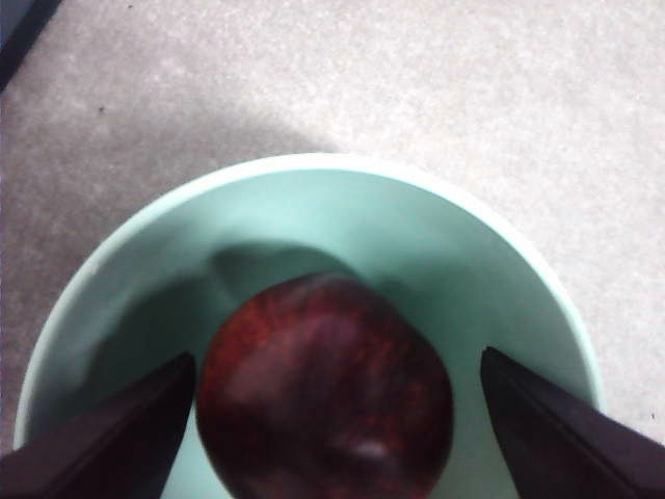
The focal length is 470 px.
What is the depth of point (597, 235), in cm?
17.1
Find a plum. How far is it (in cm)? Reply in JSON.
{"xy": [324, 388], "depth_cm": 9.5}
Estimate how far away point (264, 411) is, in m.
0.095
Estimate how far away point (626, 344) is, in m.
0.171
